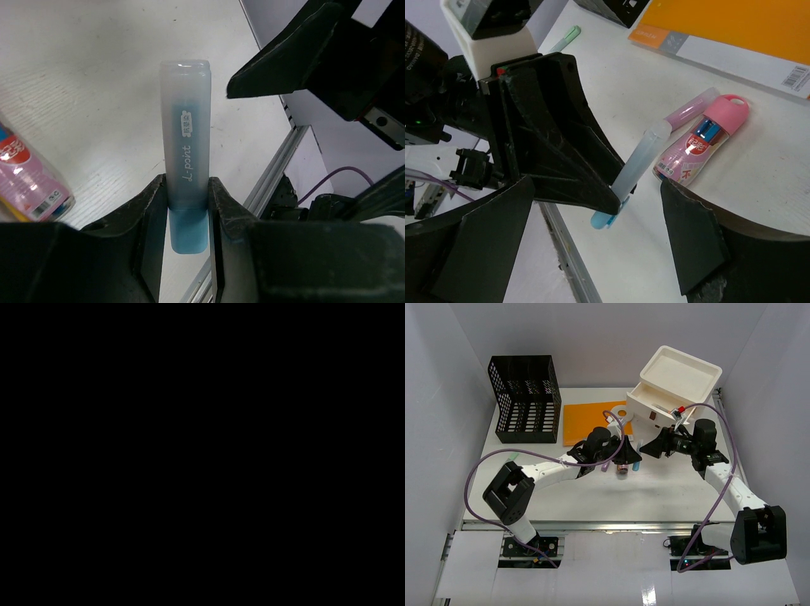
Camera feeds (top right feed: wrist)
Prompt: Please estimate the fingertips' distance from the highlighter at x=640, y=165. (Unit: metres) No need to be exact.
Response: 0.04 m

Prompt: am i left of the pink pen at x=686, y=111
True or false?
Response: True

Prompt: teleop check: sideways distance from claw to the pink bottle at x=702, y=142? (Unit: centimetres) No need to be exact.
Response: 12 cm to the right

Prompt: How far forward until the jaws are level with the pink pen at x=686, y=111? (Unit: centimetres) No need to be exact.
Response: 18 cm

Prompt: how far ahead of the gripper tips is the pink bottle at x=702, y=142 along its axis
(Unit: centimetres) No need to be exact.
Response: 11 cm

